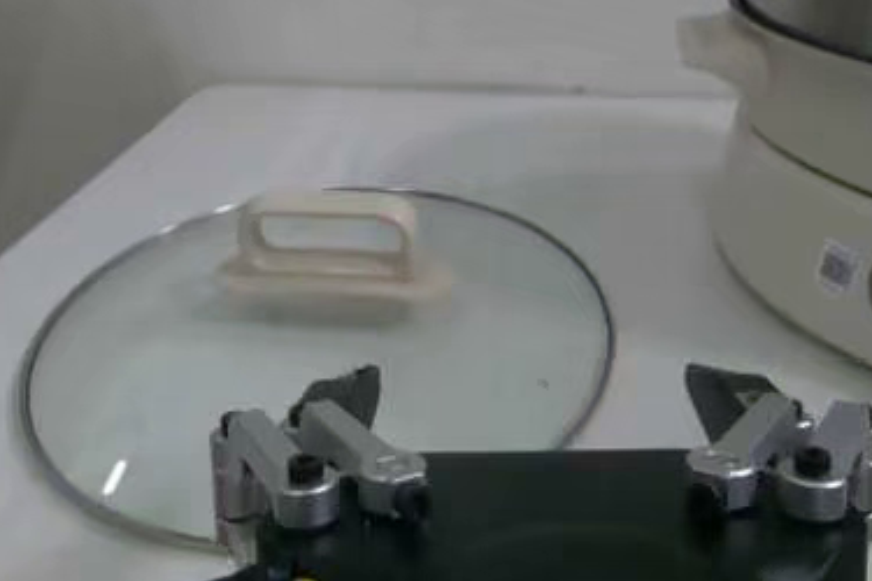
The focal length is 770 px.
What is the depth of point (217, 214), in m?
0.490
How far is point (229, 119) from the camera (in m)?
0.648
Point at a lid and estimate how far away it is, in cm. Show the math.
Position in the image: (412, 282)
Edges: (25, 431), (588, 271)
Size in pixels = sqrt((588 - 25)**2 + (431 - 271)**2) = 585 px
Actual size ~ 28.2 cm
Depth = focal length * actual size / size in pixels = 770 * 28.2 / 585 = 37.1 cm
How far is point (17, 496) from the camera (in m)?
0.288
